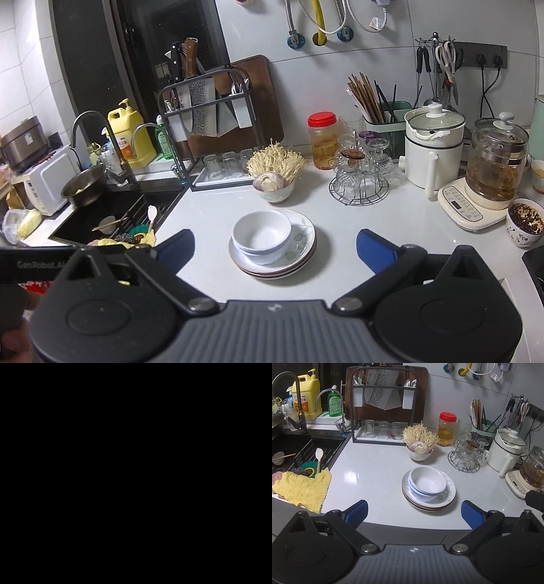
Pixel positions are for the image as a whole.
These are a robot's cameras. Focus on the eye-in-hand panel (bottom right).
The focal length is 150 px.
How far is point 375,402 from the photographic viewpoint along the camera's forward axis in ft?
2.044

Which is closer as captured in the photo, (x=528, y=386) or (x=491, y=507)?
(x=491, y=507)

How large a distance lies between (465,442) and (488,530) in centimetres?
63.2

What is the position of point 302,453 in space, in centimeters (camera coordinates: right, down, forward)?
(-56.8, -9.7, 68.2)

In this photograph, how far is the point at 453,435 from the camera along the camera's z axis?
79.3 cm

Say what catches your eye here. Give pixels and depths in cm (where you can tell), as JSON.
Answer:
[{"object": "black sink", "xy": [280, 452]}, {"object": "knife rack", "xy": [384, 404], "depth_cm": 63.5}]

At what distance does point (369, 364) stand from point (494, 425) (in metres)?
0.726

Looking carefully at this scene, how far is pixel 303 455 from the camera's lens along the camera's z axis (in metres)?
0.696

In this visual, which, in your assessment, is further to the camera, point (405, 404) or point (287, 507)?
point (405, 404)

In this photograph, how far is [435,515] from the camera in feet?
1.590

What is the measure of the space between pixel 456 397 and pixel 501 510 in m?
0.602

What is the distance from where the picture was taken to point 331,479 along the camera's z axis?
54.4 centimetres

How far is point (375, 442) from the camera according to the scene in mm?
747

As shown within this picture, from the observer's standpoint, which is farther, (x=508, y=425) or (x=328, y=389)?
(x=508, y=425)

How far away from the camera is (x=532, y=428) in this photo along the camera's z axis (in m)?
0.769

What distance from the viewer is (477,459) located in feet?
2.158

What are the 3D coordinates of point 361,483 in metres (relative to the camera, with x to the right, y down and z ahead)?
(-0.171, 0.037, 0.551)

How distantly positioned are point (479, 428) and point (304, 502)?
2.820ft
